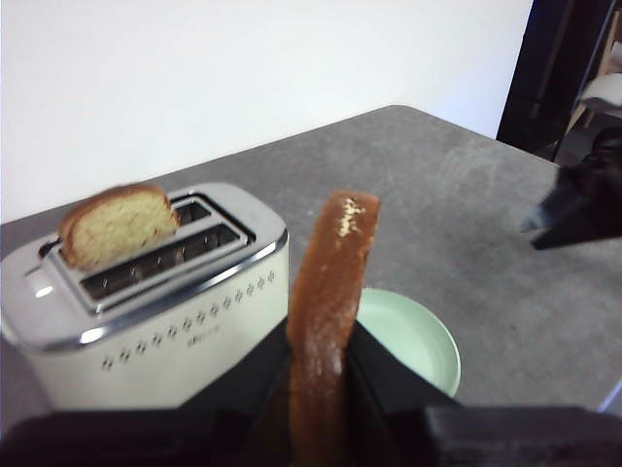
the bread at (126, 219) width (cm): 6.1
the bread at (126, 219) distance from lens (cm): 41.9
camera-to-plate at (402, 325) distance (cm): 57.5
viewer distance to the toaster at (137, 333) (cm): 35.5
